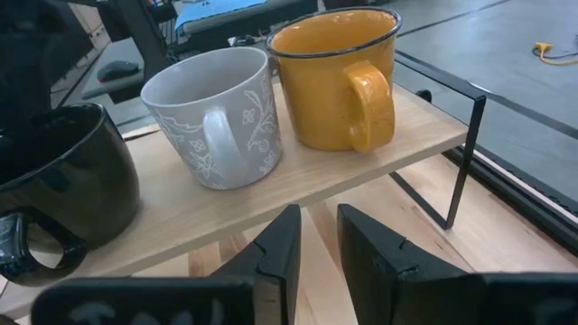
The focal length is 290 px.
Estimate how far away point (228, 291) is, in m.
0.035
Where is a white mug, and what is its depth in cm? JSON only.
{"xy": [233, 95], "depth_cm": 19.5}
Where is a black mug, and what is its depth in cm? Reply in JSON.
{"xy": [69, 181], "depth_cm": 19.0}
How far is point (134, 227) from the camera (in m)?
0.242
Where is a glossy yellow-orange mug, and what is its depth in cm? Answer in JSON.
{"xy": [354, 93], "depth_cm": 21.4}
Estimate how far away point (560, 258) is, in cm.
29.6
